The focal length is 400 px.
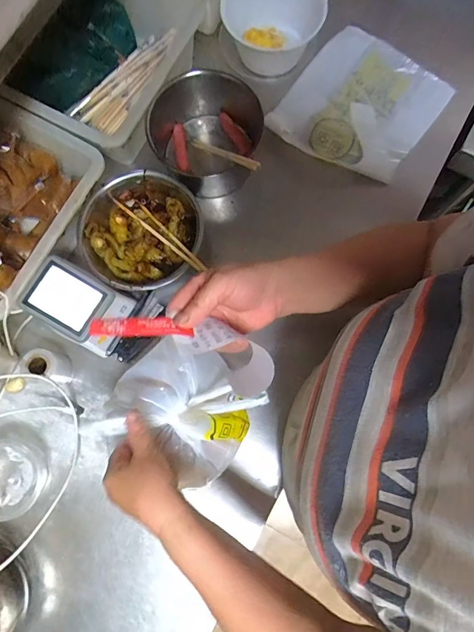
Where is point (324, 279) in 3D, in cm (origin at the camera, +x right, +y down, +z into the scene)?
(8.9, -3.7, 40.6)

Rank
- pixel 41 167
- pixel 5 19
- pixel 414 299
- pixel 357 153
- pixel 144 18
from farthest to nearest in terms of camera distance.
1. pixel 144 18
2. pixel 357 153
3. pixel 41 167
4. pixel 5 19
5. pixel 414 299

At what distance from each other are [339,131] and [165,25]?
0.384 meters

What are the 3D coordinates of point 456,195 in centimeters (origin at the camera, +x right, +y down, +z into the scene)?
(41.9, -23.0, 76.2)

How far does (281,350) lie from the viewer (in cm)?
62.4

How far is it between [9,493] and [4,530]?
7.2 centimetres

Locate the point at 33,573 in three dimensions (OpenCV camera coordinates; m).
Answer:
(-0.287, 0.363, 0.563)

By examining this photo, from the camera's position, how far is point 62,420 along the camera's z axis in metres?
0.614

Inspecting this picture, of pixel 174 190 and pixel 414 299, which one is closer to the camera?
pixel 414 299

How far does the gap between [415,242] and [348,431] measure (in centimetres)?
21.2

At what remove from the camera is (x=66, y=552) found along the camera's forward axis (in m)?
0.578

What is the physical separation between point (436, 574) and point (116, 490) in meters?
0.293

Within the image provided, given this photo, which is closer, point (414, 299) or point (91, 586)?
point (414, 299)

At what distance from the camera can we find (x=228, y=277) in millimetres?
362

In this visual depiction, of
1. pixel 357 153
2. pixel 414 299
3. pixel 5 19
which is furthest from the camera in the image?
pixel 357 153

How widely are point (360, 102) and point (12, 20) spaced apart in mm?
547

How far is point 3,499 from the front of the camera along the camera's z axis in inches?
21.68

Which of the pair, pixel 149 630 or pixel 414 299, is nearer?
pixel 414 299

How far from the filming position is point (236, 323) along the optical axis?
1.323ft

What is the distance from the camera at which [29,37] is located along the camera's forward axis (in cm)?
41.8

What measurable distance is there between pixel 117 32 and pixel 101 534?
0.786m

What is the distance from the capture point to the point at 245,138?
0.709 metres

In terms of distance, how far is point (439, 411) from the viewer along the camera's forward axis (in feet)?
0.900
